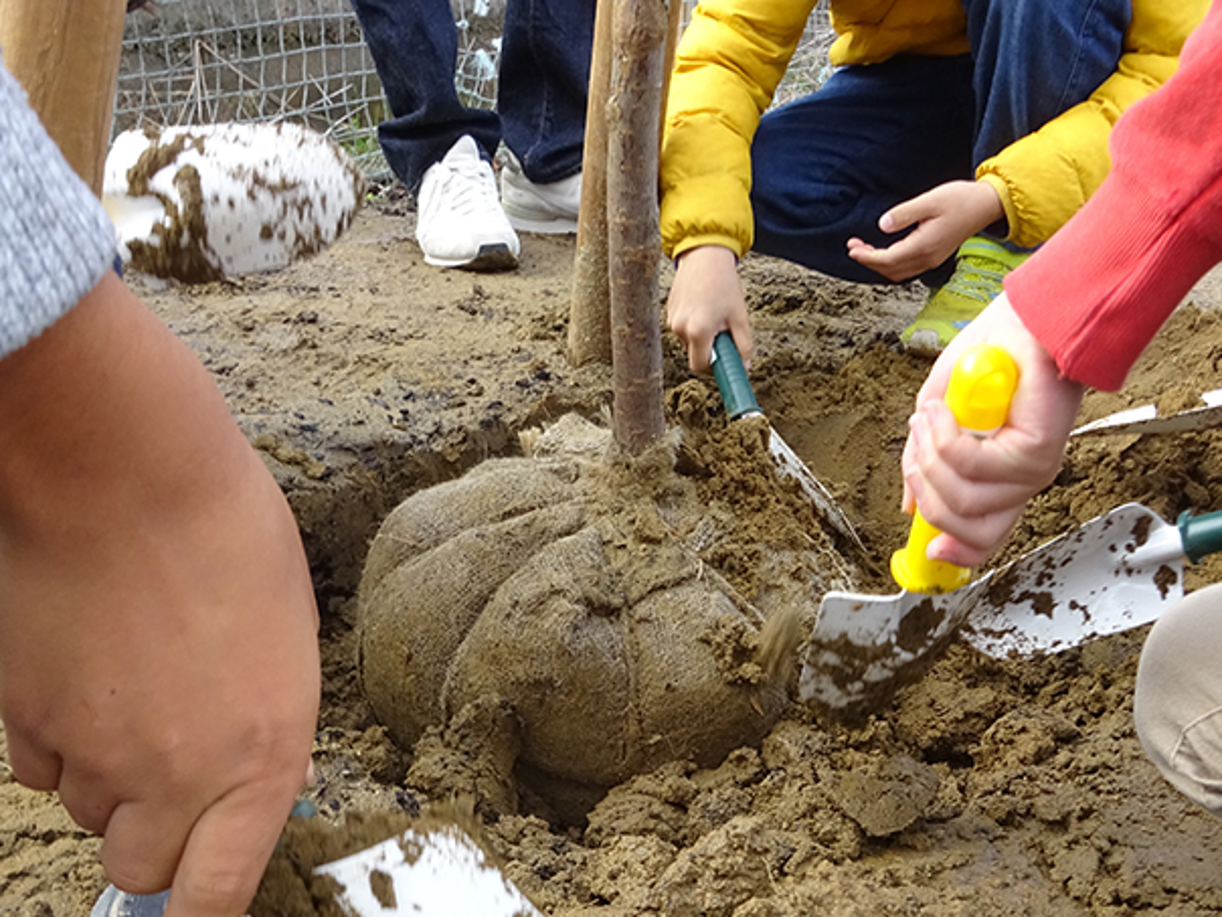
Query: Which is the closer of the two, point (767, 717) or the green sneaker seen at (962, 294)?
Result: point (767, 717)
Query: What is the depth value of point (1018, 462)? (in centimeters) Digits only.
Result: 53.8
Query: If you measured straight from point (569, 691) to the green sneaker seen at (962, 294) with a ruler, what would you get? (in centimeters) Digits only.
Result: 58.2
